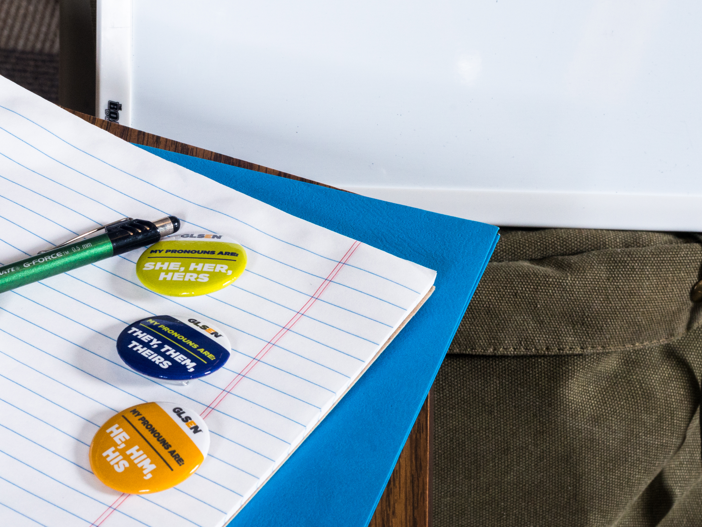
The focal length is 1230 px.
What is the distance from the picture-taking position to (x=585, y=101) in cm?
69

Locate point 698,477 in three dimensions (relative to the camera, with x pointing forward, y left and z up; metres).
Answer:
(0.84, -0.22, -0.14)

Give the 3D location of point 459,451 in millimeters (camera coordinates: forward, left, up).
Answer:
(772, -64, -113)

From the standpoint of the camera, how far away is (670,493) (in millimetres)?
827

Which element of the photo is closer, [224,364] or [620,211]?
[224,364]

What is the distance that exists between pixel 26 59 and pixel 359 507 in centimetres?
117

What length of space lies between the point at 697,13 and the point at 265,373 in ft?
1.20

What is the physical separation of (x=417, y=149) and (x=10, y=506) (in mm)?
364

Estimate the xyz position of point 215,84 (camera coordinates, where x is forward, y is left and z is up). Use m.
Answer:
(0.68, 0.07, 0.10)

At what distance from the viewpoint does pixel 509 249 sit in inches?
28.6

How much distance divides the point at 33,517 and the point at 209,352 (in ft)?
0.28

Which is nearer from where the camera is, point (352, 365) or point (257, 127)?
point (352, 365)

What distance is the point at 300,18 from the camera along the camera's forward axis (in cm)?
67

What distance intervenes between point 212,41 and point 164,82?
36mm

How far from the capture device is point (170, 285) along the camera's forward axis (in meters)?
0.46

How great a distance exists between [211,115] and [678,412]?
34 cm

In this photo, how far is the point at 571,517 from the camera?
794 millimetres

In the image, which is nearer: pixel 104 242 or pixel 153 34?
pixel 104 242

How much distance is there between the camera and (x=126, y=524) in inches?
15.5

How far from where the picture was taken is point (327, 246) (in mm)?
491

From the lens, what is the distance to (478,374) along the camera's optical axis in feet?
2.46
